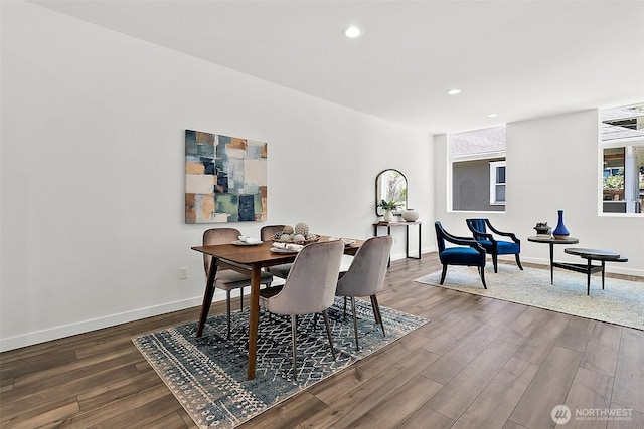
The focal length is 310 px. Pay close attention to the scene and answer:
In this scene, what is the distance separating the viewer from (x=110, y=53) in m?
2.82

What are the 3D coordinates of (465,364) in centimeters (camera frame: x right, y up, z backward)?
(100, -104, -218)

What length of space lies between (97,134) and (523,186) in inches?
258

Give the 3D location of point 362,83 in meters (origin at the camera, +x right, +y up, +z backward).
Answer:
(0.52, 1.68, -4.02)

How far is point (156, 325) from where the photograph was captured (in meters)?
2.87

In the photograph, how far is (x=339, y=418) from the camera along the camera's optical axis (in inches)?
64.2

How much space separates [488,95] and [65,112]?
16.3ft

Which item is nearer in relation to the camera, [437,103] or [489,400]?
[489,400]

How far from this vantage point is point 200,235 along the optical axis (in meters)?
3.40

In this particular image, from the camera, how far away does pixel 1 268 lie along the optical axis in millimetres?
2367

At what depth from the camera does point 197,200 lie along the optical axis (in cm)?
331

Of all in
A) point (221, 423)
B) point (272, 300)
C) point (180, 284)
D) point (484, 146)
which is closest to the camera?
point (221, 423)

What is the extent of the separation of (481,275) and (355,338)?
2401 mm

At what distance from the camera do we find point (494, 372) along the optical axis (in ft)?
6.81

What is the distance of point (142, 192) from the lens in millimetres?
2998

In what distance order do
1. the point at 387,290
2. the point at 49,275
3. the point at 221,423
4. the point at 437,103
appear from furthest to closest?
the point at 437,103 > the point at 387,290 > the point at 49,275 > the point at 221,423

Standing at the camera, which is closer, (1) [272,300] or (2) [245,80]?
(1) [272,300]

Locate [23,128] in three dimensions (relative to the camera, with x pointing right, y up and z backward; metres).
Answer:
(-2.33, 0.67, -2.44)

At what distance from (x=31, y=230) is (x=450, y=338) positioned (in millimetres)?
3480

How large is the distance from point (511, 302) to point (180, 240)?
12.0ft

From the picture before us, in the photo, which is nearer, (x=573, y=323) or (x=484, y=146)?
(x=573, y=323)

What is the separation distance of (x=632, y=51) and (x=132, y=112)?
4.96 m

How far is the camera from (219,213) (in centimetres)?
349
